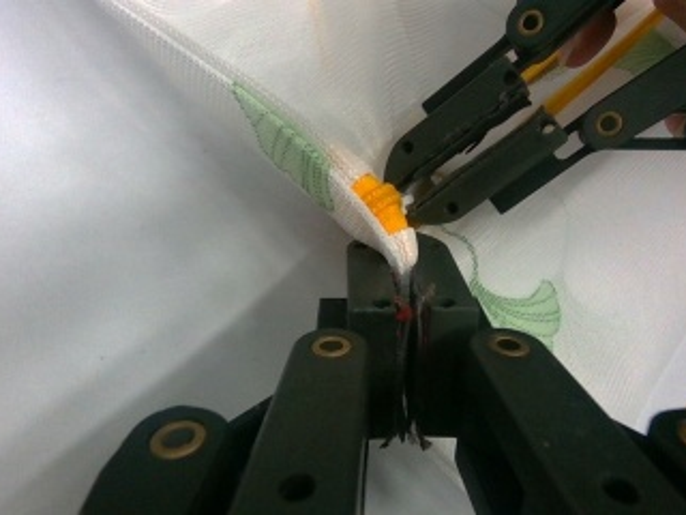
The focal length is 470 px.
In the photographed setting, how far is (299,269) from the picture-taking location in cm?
11.5

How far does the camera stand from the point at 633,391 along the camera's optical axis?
153 millimetres

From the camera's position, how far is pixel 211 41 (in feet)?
0.436

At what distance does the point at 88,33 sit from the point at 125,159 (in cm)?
4.0

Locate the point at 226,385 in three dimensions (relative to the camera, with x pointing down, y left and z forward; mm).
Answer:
(29, 27, 108)

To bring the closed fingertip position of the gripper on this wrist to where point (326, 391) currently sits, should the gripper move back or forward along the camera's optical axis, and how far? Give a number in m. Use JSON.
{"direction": "back", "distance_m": 0.050}

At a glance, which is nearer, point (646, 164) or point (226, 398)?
point (226, 398)

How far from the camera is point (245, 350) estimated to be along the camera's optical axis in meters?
0.112

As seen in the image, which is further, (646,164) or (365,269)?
(646,164)

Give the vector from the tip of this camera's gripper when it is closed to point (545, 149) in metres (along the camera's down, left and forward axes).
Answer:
(-0.031, -0.042, 0.010)

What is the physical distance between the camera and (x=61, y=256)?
0.349ft

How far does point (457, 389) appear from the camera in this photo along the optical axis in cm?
7.7

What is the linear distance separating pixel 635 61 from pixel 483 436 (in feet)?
0.591

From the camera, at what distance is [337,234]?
119mm

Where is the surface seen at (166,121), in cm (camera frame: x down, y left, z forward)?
(-3.3, 4.2, 11.2)

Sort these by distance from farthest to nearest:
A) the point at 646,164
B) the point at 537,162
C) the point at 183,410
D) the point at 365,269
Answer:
the point at 646,164
the point at 537,162
the point at 365,269
the point at 183,410

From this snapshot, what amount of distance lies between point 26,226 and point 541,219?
0.155 m

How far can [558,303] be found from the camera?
0.518 feet

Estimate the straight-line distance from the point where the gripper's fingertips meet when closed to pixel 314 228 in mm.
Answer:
21

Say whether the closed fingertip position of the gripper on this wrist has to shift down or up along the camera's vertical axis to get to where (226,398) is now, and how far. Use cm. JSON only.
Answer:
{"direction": "down", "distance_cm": 3.0}

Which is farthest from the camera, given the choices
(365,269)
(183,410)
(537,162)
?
(537,162)

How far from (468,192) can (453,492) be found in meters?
0.077

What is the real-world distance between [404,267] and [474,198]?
0.166 ft

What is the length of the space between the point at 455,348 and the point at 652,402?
0.120m

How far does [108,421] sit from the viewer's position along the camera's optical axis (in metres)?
0.098

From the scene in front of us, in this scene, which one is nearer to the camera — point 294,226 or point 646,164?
point 294,226

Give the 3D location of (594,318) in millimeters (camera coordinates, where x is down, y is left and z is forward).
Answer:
(21, -87, 159)
